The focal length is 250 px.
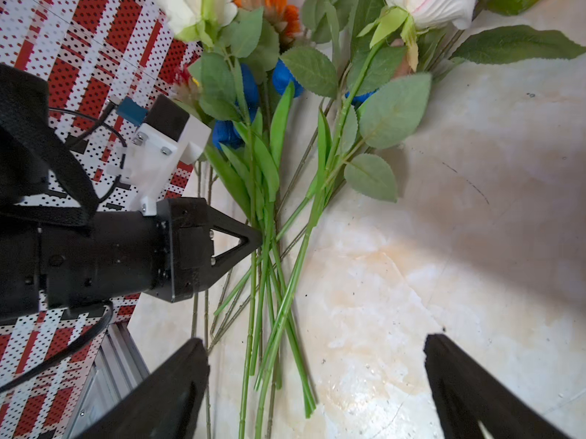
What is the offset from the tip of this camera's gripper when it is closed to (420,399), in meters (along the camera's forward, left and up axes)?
(0.083, -0.087, -0.077)

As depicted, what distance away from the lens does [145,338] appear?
41.0 centimetres

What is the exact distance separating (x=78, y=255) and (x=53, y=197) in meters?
0.303

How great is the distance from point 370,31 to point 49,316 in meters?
0.572

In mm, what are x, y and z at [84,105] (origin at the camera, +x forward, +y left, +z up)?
(362, 284, 146)

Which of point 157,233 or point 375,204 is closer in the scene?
point 157,233

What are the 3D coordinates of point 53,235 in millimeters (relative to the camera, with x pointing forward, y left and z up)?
(154, 136, -9)

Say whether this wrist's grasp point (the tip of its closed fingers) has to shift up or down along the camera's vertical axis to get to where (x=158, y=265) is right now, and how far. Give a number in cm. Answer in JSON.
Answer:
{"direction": "up", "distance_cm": 1.9}

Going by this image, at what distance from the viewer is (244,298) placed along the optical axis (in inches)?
11.93

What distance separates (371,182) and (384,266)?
7.1cm

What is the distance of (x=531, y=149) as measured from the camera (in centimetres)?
16.5

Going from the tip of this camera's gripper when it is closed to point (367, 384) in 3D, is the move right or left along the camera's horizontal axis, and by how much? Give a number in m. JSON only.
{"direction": "right", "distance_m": 0.054}

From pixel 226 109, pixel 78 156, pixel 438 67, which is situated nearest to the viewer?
pixel 438 67

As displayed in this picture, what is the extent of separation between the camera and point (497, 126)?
18.1 centimetres

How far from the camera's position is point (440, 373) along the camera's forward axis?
82 millimetres

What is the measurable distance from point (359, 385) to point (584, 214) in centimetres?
19.9

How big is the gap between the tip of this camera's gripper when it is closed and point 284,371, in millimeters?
183

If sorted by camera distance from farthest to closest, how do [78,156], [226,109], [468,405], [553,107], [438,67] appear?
[78,156]
[226,109]
[438,67]
[553,107]
[468,405]

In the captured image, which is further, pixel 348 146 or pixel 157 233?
pixel 348 146

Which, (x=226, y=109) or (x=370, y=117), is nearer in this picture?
(x=370, y=117)

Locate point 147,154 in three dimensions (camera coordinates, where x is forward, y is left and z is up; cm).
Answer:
(20.7, 11.5, 4.9)

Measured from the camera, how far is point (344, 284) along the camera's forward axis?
0.232 metres

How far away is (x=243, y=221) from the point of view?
13.15 inches

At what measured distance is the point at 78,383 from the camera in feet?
1.600

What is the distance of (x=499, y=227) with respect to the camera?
169 mm

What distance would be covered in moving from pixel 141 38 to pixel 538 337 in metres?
0.549

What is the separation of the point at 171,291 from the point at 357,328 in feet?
0.503
